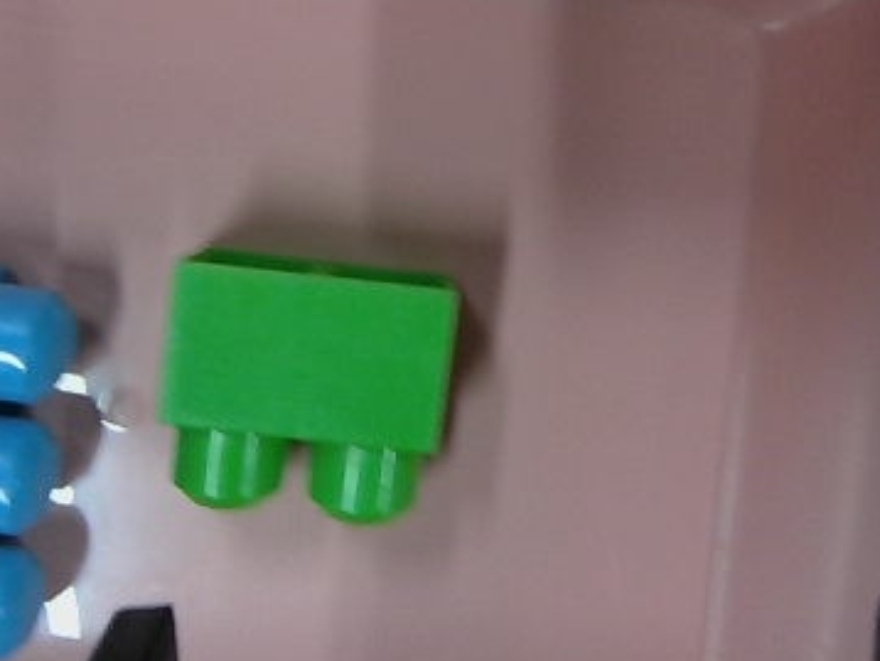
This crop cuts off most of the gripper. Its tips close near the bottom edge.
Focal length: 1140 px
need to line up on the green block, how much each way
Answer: 39 millimetres left, 19 millimetres up
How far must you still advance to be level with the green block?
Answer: approx. 96 millimetres
